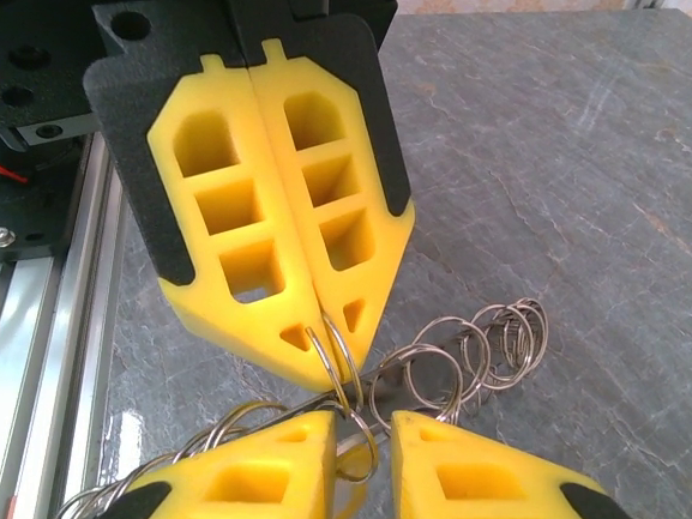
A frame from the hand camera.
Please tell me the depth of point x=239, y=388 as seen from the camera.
0.26 m

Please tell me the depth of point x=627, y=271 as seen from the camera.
0.32 m

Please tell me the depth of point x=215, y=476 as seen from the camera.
0.07 m

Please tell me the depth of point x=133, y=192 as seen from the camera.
0.08 m

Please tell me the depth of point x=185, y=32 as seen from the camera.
0.08 m

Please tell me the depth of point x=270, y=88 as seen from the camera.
0.09 m

